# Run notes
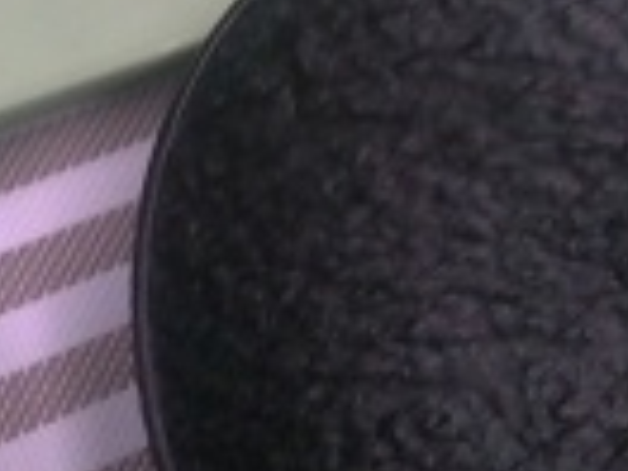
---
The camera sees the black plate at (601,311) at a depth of twenty-two centimetres.
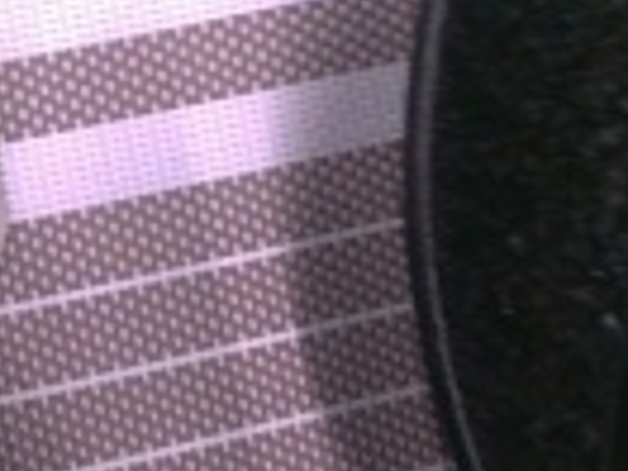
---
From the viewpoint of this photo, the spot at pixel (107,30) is fifteen centimetres away.
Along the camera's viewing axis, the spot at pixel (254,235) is fifteen centimetres out.
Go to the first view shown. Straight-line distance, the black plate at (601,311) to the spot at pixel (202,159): nine centimetres.
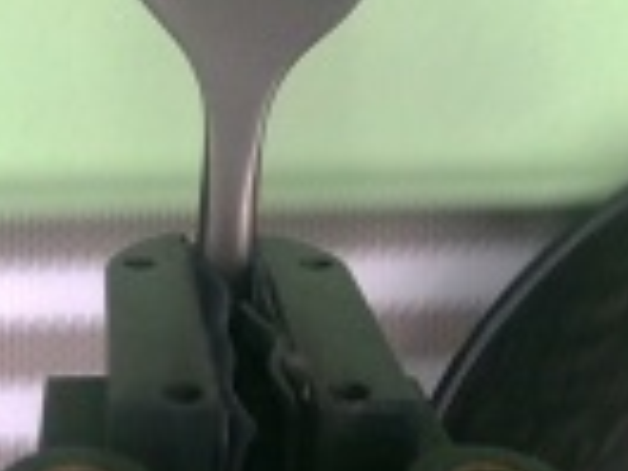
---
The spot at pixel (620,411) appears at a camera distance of twenty-two centimetres.
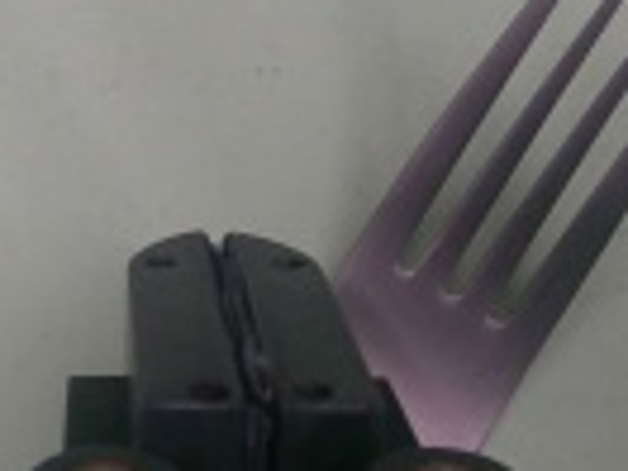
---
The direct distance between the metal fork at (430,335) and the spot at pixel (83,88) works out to five centimetres.
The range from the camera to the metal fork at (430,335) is eleven centimetres.
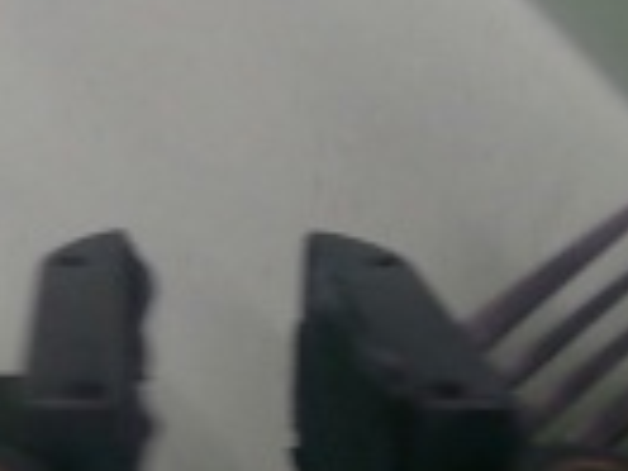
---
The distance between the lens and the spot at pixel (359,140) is fifteen centimetres.
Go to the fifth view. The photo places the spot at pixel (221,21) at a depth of fifteen centimetres.
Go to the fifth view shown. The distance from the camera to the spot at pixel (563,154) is sixteen centimetres.
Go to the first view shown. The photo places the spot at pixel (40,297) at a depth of nineteen centimetres.
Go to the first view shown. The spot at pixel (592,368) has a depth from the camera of twenty-one centimetres.
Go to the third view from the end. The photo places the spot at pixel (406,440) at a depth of eight centimetres.
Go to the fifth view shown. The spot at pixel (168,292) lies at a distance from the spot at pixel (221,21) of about four centimetres.
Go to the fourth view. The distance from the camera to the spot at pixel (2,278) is twelve centimetres.
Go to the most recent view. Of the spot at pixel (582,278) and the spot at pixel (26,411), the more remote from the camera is the spot at pixel (582,278).
